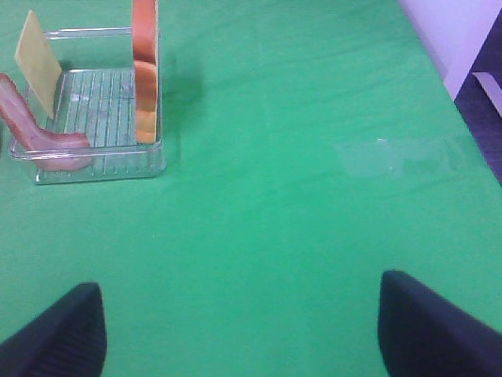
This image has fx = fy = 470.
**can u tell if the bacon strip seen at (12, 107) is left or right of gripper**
left

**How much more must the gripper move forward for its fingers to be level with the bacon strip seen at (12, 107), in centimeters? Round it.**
32

